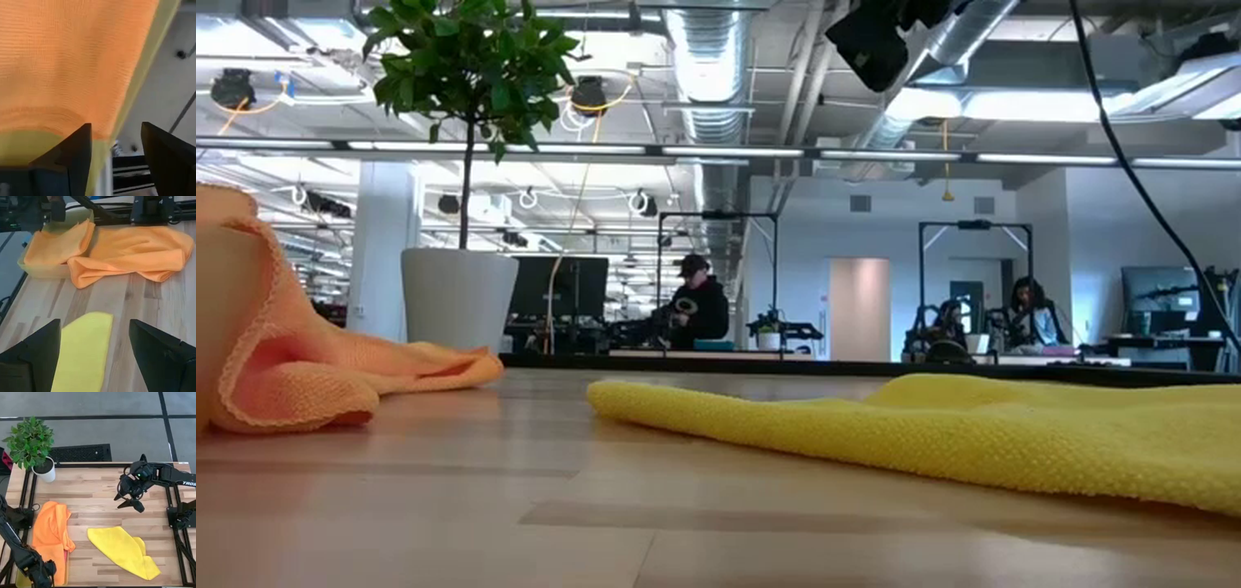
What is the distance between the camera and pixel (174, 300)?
approx. 0.414 m
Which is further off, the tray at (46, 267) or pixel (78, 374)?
the tray at (46, 267)
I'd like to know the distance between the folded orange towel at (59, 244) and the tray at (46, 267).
approx. 0.085 m
